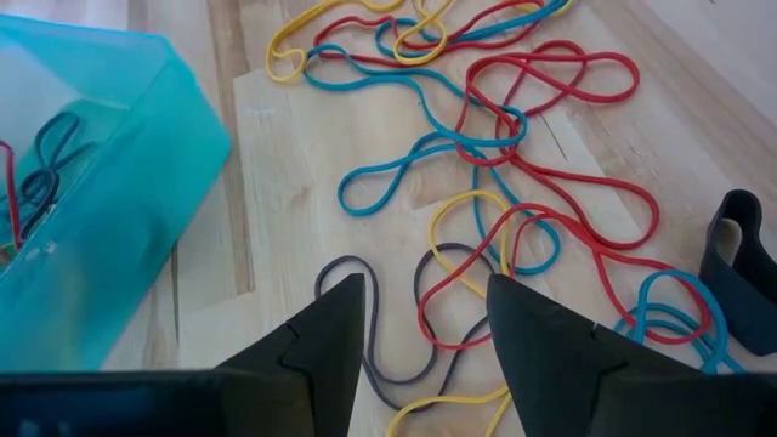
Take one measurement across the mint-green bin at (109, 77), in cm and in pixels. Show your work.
Physical size: about 15.7 cm
Opposite edges: (115, 32), (115, 341)
Size in the image = 341 - 32 = 309 px
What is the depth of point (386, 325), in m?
0.174
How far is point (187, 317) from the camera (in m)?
0.197
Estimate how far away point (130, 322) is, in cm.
20.3
